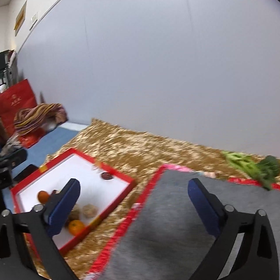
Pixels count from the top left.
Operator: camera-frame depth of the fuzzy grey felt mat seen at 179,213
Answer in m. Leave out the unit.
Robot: 0.222
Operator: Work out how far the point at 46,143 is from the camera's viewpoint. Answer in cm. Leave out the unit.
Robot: 52.4
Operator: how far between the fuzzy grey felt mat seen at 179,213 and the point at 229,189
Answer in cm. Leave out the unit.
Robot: 13.2
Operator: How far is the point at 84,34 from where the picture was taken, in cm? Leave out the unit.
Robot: 38.5
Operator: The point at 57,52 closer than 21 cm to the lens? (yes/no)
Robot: No.
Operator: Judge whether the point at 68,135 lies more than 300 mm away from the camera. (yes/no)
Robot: Yes.
